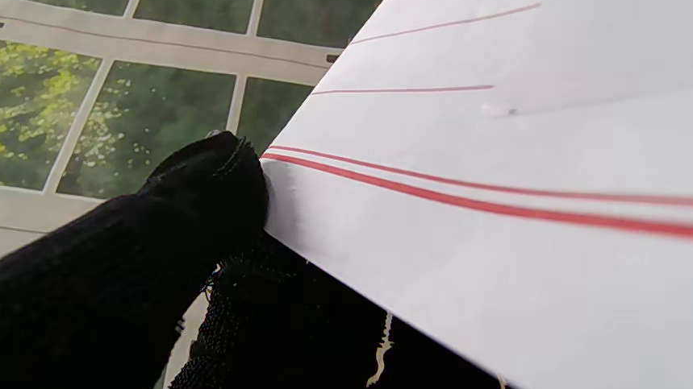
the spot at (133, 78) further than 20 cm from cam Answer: Yes
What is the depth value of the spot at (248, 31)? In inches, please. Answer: 22.5
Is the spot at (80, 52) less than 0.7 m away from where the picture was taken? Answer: Yes
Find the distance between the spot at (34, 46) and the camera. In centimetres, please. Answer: 48.1
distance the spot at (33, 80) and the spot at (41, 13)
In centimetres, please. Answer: 10.3
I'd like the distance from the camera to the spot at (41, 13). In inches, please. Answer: 19.8
